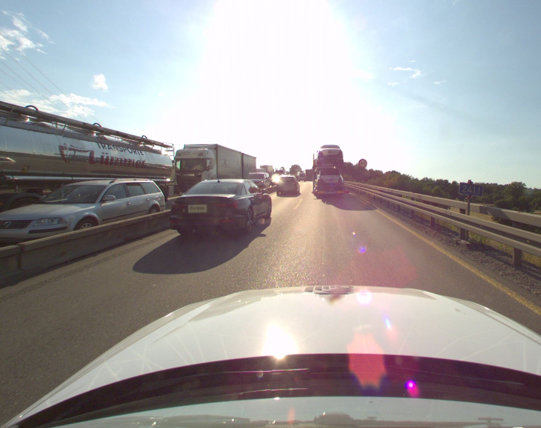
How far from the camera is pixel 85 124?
469 inches

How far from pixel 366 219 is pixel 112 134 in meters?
11.4

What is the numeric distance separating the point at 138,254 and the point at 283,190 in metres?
17.8

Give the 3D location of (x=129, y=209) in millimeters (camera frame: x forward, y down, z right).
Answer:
(9159, -179, -3737)

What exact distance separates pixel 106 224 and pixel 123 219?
71cm

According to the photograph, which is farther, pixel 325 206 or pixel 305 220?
pixel 325 206

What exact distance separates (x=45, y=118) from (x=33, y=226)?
214 inches

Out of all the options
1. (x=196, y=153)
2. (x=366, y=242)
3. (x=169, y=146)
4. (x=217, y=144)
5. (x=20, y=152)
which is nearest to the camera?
(x=366, y=242)

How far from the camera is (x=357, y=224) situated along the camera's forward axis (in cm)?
897

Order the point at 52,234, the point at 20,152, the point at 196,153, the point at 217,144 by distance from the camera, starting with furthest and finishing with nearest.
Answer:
1. the point at 217,144
2. the point at 196,153
3. the point at 20,152
4. the point at 52,234

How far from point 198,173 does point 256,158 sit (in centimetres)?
1832

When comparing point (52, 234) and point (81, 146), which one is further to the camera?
point (81, 146)

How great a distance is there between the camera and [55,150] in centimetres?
1093

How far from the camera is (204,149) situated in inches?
891

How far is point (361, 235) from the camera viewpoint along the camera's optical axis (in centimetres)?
734

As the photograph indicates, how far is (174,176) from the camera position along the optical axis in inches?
740

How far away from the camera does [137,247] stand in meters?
7.28

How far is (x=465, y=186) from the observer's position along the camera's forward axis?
5.80 meters

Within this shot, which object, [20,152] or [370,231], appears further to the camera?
[20,152]

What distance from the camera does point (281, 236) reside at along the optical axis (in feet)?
25.2

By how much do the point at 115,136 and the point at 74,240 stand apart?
9187 millimetres

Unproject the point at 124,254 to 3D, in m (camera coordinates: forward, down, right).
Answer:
(6.69, 0.73, -2.78)

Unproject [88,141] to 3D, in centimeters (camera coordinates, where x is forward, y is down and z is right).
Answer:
(1261, -282, -676)
